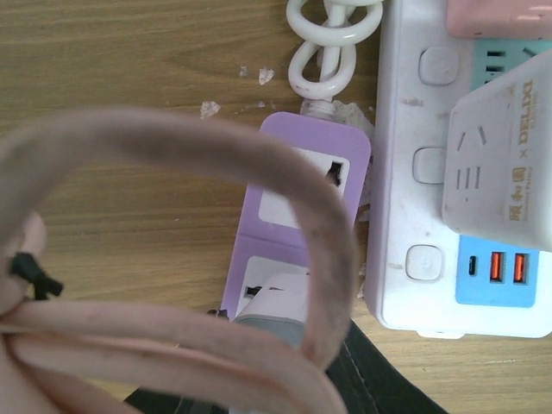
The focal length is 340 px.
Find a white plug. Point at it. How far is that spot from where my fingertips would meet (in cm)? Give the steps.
Where the fingertips would meet: pixel (277, 332), depth ≈ 9.5 cm
White plug: pixel (497, 198), depth ≈ 10.3 cm
Forward = object depth − fingertip depth = 10.3 − 9.5 = 0.8 cm
Right of the fingertips ≈ 6.7 cm
Down from the fingertips ≈ -3.8 cm
Distance = √(forward² + right² + down²) = √(0.8² + 6.7² + (-3.8)²) = 7.7 cm
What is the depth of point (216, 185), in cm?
17.8
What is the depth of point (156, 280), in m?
0.181
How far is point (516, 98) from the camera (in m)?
0.096
